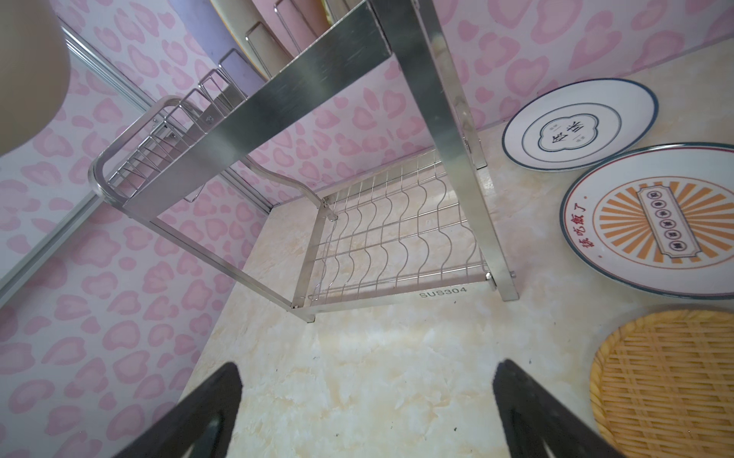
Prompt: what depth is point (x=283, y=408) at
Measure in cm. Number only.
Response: 46.3

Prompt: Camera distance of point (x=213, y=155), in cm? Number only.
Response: 23.3

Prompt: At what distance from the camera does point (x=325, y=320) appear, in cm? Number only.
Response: 52.2

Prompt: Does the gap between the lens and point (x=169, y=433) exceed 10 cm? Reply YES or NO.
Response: NO

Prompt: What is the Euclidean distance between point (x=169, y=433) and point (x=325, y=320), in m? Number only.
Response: 0.474

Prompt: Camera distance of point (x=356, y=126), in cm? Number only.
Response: 67.9

